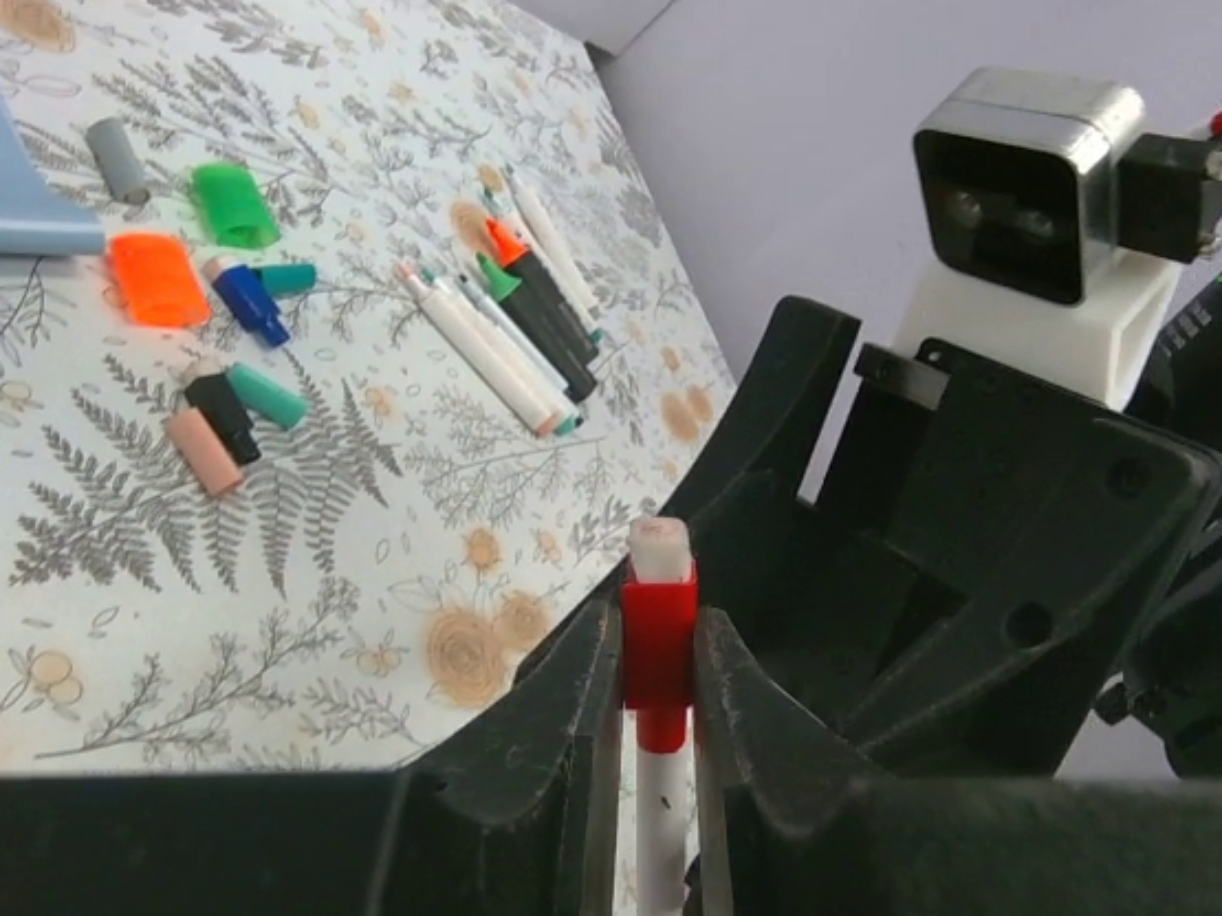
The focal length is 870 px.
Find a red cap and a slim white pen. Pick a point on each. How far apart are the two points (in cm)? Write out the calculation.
Red cap: pixel (509, 249), depth ≈ 49.7 cm
Slim white pen: pixel (522, 395), depth ≈ 45.6 cm
Difference across the image ≈ 9.1 cm
Depth difference = 49.7 - 45.6 = 4.1 cm
Straight-line distance = sqrt(difference across the image^2 + depth difference^2) = sqrt(9.1^2 + 4.1^2) = 10.0 cm
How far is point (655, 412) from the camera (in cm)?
57.8
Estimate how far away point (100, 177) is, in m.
0.32
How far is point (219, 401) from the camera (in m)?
0.31
